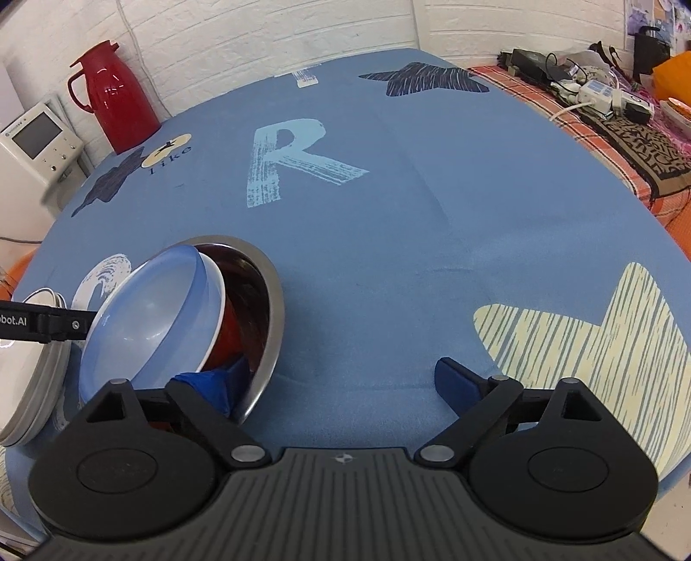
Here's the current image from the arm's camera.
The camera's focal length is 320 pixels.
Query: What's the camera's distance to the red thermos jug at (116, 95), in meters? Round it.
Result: around 0.51m
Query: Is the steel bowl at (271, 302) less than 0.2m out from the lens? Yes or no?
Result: yes
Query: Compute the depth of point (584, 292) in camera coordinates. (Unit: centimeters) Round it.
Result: around 16cm
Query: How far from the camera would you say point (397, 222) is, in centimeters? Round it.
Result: around 23cm
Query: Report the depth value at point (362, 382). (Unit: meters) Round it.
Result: around 0.16m
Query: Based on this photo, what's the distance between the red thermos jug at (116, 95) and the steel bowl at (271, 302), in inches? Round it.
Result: around 30in
